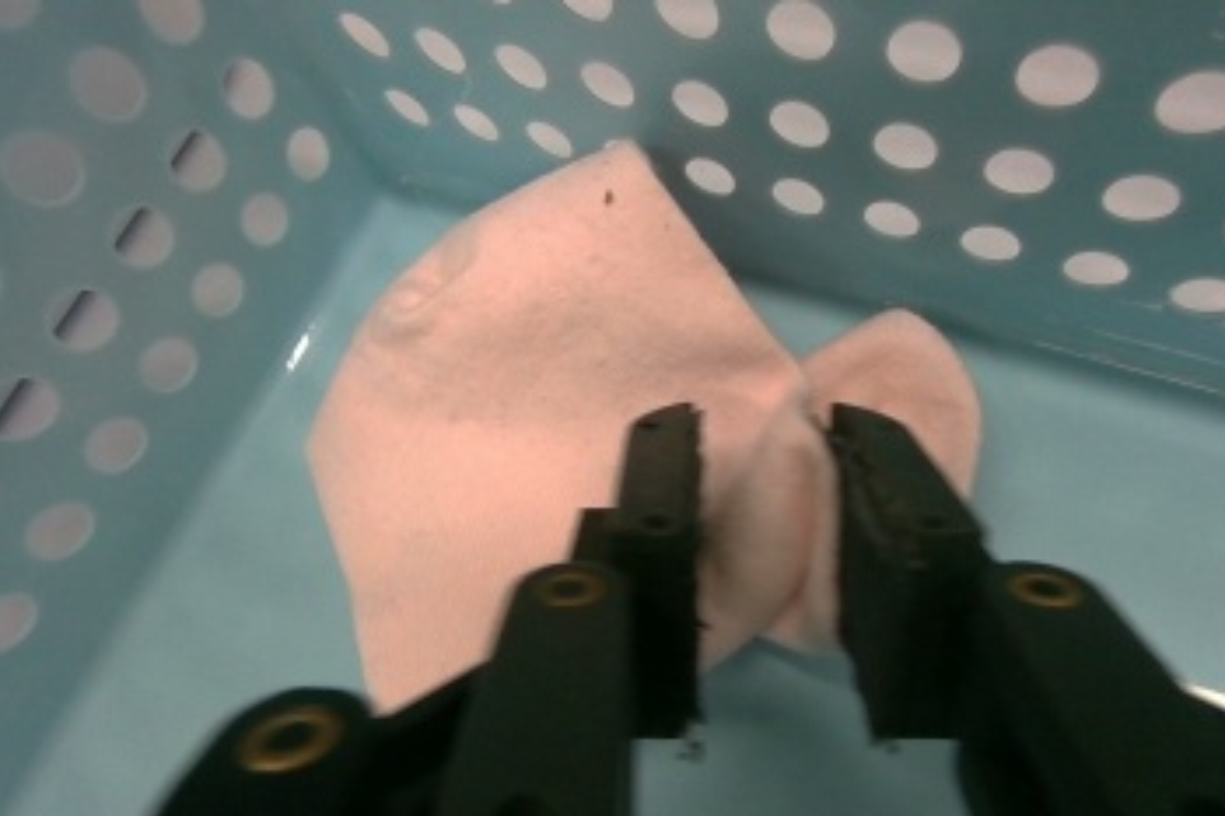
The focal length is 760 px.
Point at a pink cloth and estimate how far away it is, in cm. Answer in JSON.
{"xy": [568, 320], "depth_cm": 10.1}
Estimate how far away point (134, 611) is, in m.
0.131
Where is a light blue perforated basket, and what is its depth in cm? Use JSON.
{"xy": [1118, 180], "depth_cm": 9.3}
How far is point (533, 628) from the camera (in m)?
0.064
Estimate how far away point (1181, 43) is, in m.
0.076
